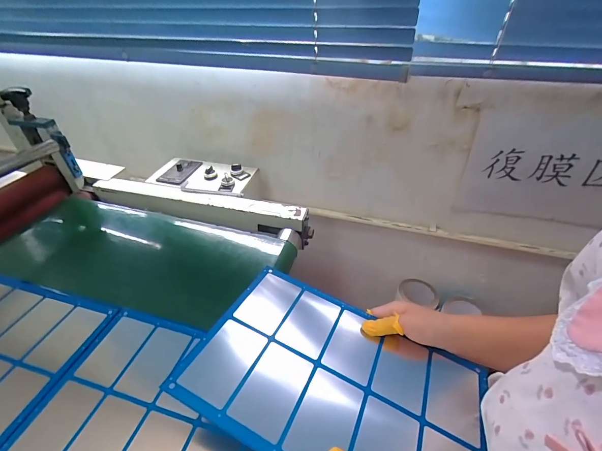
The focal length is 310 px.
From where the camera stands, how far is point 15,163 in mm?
532

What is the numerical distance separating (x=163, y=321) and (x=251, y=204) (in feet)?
0.885

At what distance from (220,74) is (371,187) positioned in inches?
15.00

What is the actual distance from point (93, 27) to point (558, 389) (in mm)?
877

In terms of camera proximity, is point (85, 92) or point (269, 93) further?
point (85, 92)

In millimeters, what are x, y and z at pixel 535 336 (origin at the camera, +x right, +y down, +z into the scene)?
(264, 125, 346)

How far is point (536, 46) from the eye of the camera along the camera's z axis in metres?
0.428

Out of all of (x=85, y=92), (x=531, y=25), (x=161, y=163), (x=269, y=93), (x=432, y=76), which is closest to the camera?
(x=531, y=25)

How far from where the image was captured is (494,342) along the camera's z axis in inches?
13.76

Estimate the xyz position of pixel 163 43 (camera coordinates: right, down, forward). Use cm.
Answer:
(-25.4, -33.6, 56.7)

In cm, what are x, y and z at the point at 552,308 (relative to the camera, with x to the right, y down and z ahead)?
(59.6, 19.6, 72.8)

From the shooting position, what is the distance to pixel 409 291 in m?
0.778

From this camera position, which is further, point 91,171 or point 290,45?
point 91,171

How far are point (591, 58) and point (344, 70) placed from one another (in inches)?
13.26

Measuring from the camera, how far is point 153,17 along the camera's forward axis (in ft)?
1.794

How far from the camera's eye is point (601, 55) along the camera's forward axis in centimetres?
41.5

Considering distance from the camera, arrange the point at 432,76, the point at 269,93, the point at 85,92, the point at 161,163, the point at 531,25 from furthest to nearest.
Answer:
the point at 161,163 > the point at 85,92 > the point at 269,93 > the point at 432,76 > the point at 531,25

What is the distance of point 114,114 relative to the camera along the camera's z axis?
719mm

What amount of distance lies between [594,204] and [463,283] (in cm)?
30.4

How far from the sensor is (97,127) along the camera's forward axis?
0.749m

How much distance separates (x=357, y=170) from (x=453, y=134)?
0.639ft

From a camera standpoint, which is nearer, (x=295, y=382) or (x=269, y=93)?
(x=269, y=93)

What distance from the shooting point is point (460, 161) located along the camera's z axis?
58.8cm
